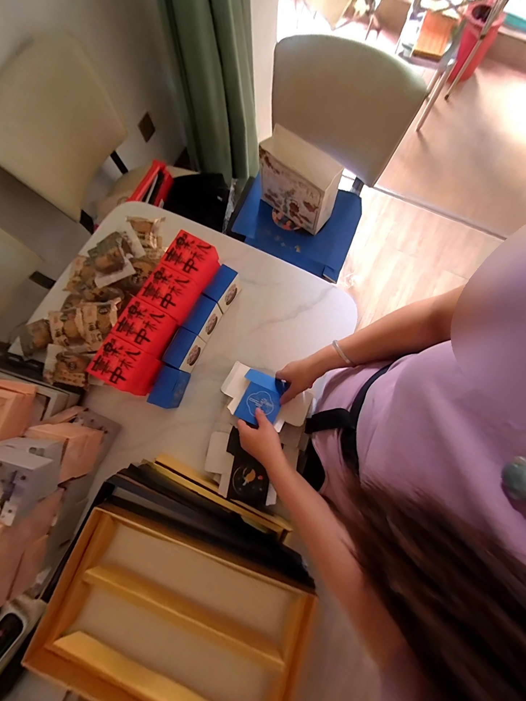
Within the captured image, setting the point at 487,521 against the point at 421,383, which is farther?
the point at 421,383

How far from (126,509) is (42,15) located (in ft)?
5.556

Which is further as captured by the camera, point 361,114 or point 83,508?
point 361,114

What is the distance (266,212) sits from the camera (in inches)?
41.41

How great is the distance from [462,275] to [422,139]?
0.828 meters

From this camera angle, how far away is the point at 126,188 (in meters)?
1.241

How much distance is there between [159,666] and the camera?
43.4 cm

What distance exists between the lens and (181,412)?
26.43 inches

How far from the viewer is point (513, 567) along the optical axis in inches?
6.13

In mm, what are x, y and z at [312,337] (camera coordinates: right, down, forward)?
(124, -32, 697)

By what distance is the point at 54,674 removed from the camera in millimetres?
406

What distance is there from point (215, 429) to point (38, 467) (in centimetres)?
31.0

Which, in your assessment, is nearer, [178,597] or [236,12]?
[178,597]

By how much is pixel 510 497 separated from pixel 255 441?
0.382 meters

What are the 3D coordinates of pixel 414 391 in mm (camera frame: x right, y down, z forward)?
(149, 40, 272)

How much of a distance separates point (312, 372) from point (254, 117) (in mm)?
1267

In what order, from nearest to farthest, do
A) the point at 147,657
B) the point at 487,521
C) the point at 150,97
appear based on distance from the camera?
the point at 487,521
the point at 147,657
the point at 150,97

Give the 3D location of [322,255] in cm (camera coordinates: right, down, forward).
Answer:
(22.0, -35.0, 101.3)

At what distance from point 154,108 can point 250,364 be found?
1375 millimetres

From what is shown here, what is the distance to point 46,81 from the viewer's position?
81.4 cm

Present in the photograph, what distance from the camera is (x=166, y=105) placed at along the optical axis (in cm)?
128.1

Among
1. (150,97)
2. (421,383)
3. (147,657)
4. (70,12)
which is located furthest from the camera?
(150,97)

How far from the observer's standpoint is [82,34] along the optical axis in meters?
1.055
